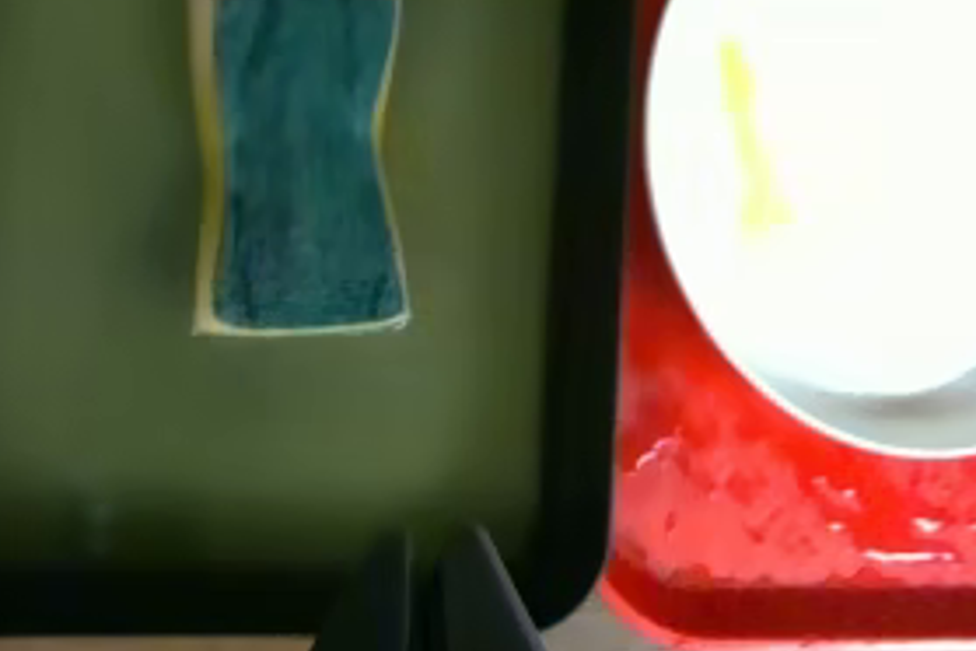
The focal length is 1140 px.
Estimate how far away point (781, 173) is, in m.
0.349
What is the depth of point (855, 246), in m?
0.353
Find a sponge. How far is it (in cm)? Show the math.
Position in the image: (299, 274)
Opposite edges: (206, 158), (377, 156)
Apparent size = √((377 - 206)² + (158 - 156)²) = 171 px
True size ≈ 4.4 cm
Depth = focal length · true size / apparent size = 1140 · 4.4 / 171 = 29.3 cm
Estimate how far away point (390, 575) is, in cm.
8.3
